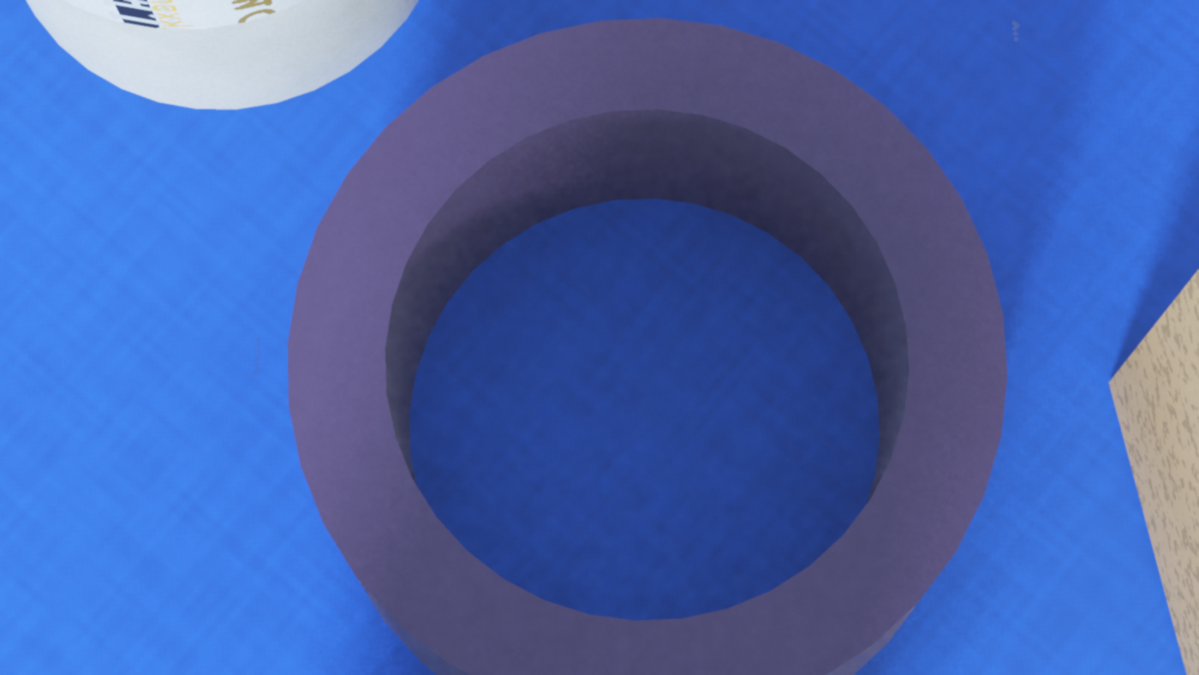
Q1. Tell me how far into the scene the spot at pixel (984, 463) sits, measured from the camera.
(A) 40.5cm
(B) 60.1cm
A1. (A) 40.5cm

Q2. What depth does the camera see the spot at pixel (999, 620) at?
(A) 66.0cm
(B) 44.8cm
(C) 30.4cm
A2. (B) 44.8cm

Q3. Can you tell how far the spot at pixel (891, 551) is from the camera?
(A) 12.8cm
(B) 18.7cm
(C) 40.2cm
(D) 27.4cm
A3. (C) 40.2cm

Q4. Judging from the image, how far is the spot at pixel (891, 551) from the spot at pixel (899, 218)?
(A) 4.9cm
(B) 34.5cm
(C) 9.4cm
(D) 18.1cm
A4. (A) 4.9cm

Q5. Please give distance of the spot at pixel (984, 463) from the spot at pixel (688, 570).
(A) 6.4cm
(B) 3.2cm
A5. (A) 6.4cm

